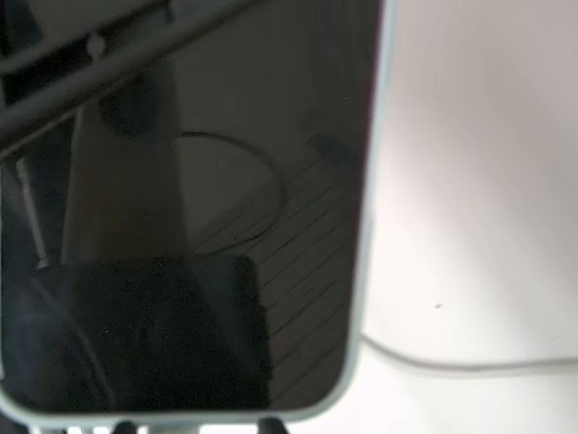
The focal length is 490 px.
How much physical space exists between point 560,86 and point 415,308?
142 mm

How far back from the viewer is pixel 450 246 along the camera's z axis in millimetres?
293

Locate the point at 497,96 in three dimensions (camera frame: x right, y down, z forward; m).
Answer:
(0.116, -0.067, 0.304)

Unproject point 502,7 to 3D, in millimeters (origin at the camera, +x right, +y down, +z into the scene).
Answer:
(125, -119, 312)

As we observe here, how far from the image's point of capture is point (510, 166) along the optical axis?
29.7 centimetres

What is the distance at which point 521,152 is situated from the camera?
11.70 inches

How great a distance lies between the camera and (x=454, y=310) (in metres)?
0.287

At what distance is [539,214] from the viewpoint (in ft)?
0.954

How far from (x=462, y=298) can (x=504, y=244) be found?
0.035 metres

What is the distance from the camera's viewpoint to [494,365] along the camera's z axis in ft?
0.922

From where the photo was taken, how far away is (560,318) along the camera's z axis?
281mm

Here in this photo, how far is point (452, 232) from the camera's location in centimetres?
29.4

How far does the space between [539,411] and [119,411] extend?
0.808 ft

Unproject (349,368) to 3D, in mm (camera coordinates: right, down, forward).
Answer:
(10, 25, 94)

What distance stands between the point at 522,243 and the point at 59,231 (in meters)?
0.262

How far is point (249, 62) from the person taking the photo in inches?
3.02
